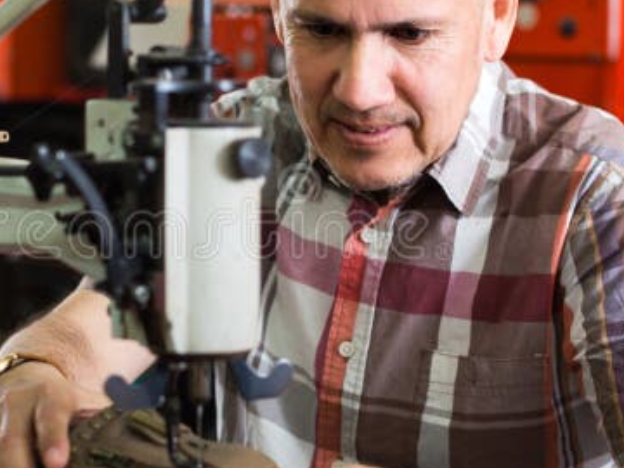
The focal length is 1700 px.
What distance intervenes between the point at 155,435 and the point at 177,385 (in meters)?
0.04

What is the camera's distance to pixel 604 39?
3.41 meters

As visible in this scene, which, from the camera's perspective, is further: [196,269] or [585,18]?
[585,18]

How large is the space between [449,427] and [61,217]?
1.67 ft

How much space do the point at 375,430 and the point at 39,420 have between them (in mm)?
416

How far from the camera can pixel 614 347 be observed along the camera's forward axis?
1359mm

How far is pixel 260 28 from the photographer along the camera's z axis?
3425mm

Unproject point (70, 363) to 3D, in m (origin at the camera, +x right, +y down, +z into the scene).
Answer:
(-0.21, 0.11, 1.45)

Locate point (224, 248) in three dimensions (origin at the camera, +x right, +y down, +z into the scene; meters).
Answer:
(-0.06, 0.01, 1.09)

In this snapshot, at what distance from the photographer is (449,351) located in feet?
4.98

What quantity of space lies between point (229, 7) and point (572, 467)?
1.95m

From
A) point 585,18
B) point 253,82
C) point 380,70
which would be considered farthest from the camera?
point 585,18

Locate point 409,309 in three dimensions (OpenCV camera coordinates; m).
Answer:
(0.09, 0.07, 1.54)

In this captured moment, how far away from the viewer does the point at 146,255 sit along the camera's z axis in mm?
1097

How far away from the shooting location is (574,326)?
1422mm

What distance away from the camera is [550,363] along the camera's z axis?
4.86 feet

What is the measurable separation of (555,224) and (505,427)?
182 mm

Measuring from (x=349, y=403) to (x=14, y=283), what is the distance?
3.43 meters

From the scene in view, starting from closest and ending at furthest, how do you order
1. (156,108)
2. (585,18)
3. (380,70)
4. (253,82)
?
(156,108) → (380,70) → (253,82) → (585,18)

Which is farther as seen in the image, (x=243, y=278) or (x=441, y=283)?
(x=441, y=283)

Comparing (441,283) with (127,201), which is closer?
(127,201)

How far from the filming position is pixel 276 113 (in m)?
1.67

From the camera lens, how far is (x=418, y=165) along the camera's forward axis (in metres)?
1.48
